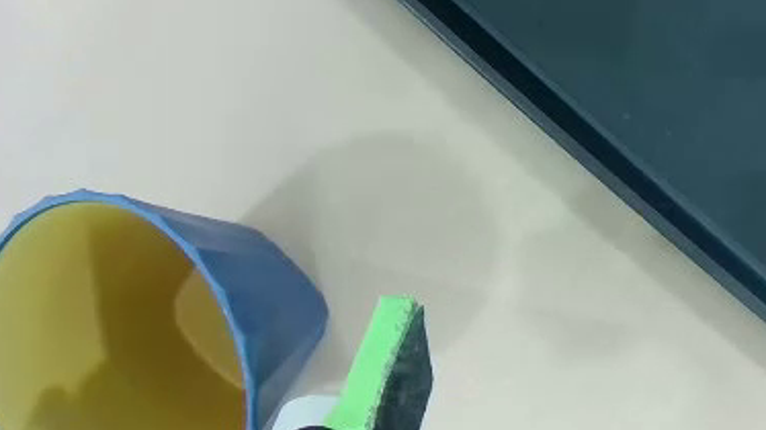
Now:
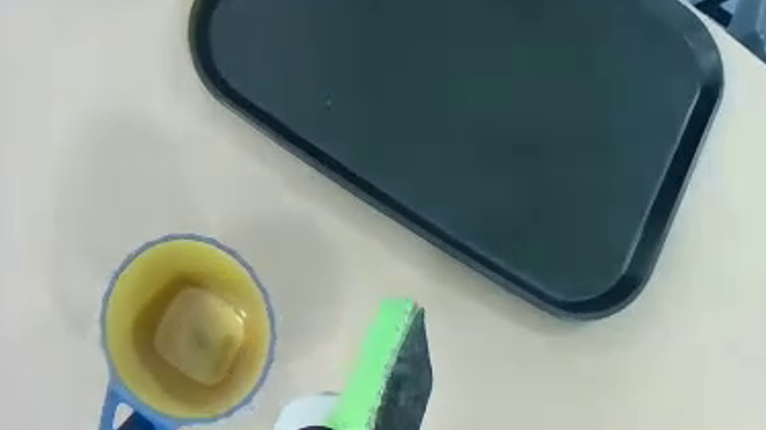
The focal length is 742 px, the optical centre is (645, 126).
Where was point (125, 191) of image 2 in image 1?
[169, 73]
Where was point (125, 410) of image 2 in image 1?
hidden
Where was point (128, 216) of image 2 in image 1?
[165, 112]
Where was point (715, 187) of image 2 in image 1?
out of view
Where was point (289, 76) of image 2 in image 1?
out of view
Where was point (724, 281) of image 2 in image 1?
out of view
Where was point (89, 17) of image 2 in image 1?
out of view
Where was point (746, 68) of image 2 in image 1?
out of view
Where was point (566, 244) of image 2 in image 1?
out of view
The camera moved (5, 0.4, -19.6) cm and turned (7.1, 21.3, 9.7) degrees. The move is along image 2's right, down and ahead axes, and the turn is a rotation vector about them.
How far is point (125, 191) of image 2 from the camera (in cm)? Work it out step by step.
Match in image 1: (169, 73)
Lens distortion: too large to triangulate
Estimated depth ≈ 34.9 cm
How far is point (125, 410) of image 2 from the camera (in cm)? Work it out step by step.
Match in image 1: hidden, so can't triangulate
Estimated depth ≈ 31.1 cm
